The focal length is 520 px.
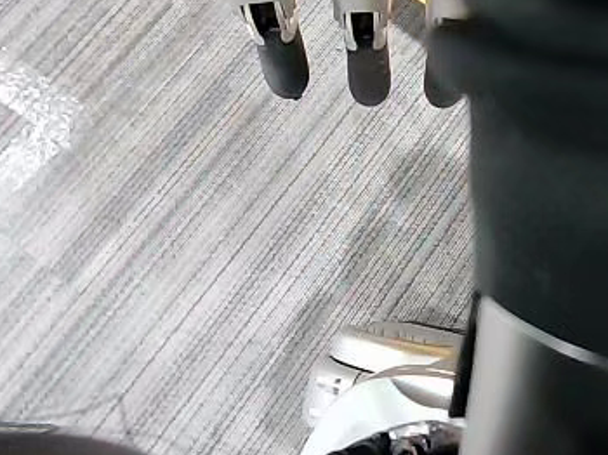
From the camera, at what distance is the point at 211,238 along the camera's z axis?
61.5cm

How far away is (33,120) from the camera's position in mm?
691

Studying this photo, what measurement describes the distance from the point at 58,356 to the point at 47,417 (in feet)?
0.20

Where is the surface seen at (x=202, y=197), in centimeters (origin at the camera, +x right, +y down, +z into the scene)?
(-11.1, -3.6, 62.5)

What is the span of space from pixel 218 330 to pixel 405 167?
0.27 meters

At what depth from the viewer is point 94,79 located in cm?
68.4

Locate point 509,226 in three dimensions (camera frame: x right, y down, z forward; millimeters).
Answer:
(23, 0, 57)

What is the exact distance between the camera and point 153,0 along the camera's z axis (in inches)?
27.00

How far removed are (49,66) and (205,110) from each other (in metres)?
0.21

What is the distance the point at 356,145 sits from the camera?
0.60m

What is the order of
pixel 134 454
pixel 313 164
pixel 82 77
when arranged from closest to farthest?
pixel 134 454 → pixel 313 164 → pixel 82 77

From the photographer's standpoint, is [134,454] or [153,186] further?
[153,186]

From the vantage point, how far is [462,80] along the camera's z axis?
60mm

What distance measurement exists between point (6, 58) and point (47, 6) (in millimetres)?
83

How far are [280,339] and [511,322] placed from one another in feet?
1.76

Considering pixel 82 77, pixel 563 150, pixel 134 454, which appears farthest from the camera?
pixel 82 77

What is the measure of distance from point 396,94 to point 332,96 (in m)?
0.08

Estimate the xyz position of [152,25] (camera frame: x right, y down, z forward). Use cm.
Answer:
(-18.4, -25.3, 67.9)

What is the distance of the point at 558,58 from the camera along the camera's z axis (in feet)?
0.16

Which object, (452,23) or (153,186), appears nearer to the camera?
(452,23)

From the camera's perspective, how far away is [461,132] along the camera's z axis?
0.59 m

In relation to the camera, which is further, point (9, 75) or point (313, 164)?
point (9, 75)

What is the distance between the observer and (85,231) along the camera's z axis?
2.106 ft
